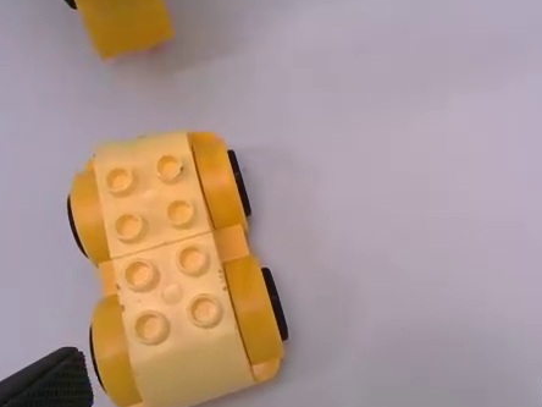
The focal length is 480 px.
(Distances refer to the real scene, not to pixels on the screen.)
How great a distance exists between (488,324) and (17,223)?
0.189 meters

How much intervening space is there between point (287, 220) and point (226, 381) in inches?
2.76

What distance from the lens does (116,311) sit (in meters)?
0.155

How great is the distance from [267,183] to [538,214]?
0.116 metres

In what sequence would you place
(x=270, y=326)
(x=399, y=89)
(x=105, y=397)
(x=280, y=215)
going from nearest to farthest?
1. (x=270, y=326)
2. (x=105, y=397)
3. (x=280, y=215)
4. (x=399, y=89)

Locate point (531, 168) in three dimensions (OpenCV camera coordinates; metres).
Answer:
(0.116, -0.016, 0.202)

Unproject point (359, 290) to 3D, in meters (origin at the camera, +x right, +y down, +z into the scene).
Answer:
(0.035, 0.034, 0.185)

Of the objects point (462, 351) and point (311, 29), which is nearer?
point (462, 351)

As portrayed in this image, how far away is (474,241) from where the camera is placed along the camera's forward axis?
0.191 metres

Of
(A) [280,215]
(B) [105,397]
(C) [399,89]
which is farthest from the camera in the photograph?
(C) [399,89]

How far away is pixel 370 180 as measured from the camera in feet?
0.661

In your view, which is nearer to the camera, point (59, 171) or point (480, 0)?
point (59, 171)

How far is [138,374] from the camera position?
14.3cm

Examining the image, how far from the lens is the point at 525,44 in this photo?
225 millimetres

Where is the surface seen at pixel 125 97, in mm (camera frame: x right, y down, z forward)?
(-64, -47, 217)

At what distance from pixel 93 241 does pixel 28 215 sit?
0.050m

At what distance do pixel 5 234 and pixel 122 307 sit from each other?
80 mm

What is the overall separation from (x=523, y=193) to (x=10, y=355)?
0.693ft

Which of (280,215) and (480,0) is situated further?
(480,0)

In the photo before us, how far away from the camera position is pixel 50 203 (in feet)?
0.657

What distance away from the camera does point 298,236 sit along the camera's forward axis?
19.3cm

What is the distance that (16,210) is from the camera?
0.200 metres

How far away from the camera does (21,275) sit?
0.190 meters
